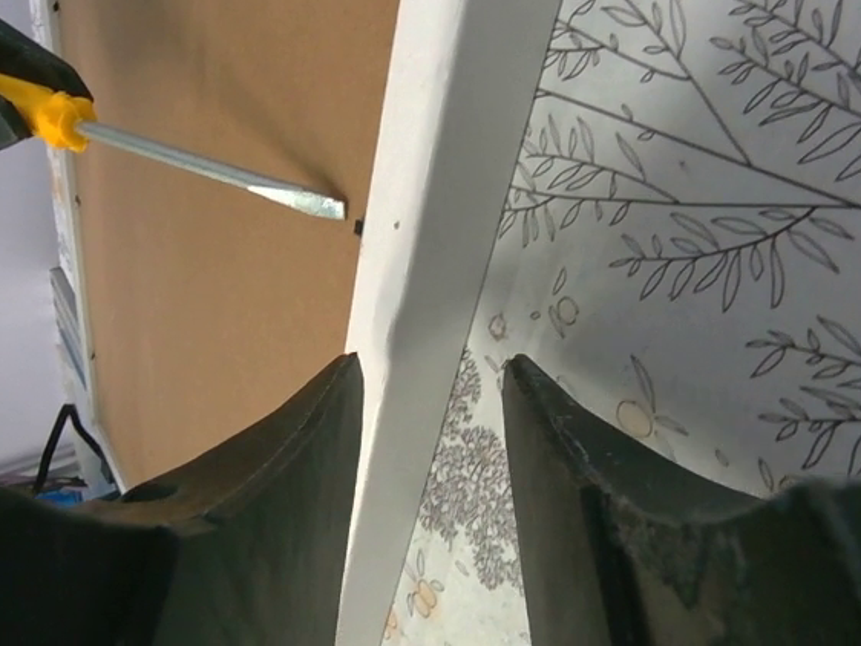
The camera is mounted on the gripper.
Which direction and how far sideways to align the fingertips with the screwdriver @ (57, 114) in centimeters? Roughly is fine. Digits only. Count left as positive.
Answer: 11
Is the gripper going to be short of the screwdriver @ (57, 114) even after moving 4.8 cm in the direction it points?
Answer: yes
